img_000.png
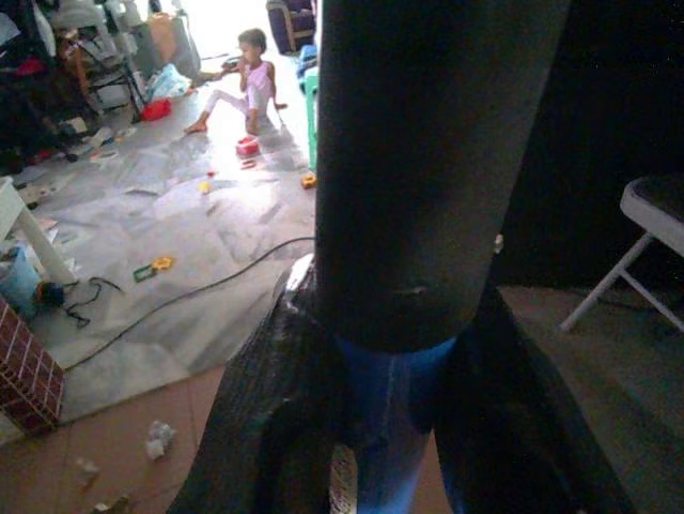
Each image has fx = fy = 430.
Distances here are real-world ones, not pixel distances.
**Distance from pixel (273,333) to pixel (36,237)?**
160.7 centimeters

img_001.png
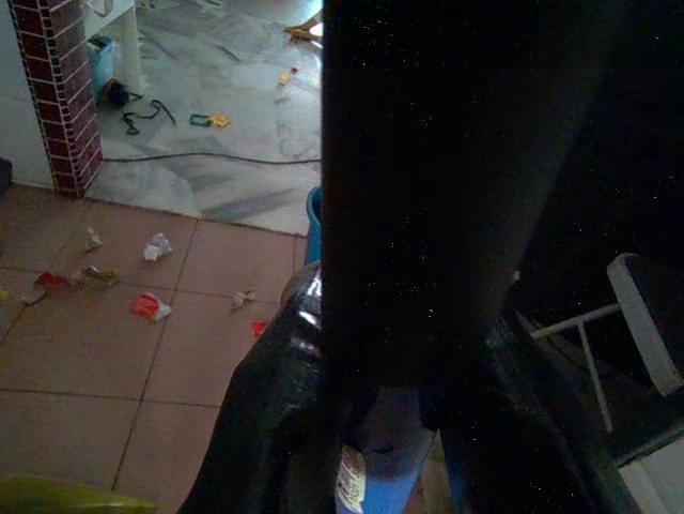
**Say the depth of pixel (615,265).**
90.0 centimeters

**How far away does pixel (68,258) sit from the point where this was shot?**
101.9 centimeters

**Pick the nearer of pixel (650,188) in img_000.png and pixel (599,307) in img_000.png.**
Pixel (650,188) in img_000.png

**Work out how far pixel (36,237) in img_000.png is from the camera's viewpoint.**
136.0 centimeters

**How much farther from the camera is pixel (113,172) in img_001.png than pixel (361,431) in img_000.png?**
120.8 centimeters

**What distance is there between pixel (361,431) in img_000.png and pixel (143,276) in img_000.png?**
155.0 centimeters

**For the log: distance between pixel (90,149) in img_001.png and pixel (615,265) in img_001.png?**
131.0 centimeters

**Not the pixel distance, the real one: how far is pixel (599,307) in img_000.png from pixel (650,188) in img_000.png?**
38.0 centimeters

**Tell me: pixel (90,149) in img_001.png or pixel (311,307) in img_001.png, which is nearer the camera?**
Pixel (311,307) in img_001.png

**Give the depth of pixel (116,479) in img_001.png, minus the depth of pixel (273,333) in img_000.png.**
68.5 centimeters

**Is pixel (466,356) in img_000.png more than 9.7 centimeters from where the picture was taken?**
Nope

